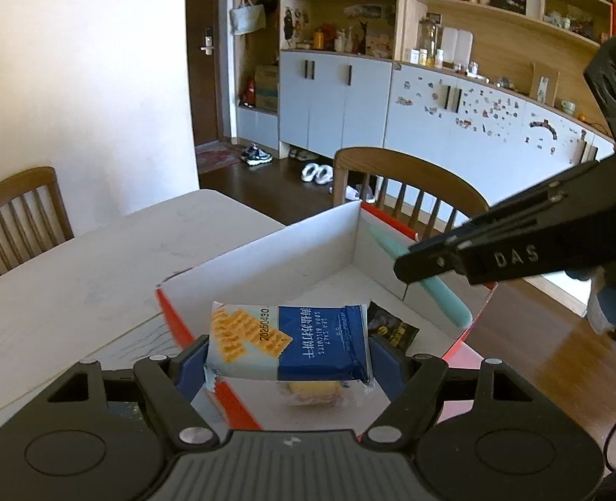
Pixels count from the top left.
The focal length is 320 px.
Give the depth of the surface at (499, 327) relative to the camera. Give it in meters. About 1.37 m.
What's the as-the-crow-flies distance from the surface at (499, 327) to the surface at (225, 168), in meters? About 2.29 m.
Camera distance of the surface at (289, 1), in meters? About 1.92 m.
